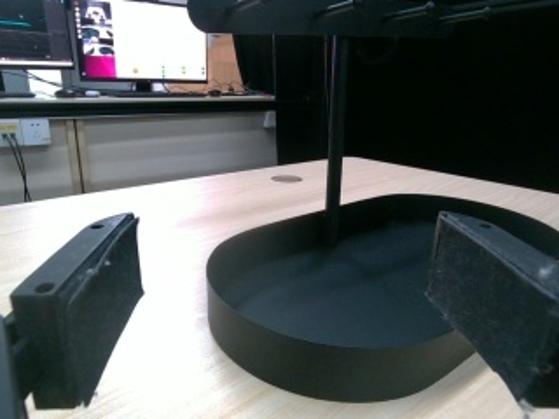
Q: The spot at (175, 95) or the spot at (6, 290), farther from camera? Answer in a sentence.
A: Looking at the spot at (175, 95) and the spot at (6, 290), the one further back is the spot at (175, 95).
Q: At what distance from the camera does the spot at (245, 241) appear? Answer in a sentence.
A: In this image, the depth of the spot at (245, 241) is roughly 278 millimetres.
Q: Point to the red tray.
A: I'd need a view that shows the red tray, and this one doesn't.
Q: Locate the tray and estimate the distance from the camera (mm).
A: (297, 370), 177 millimetres
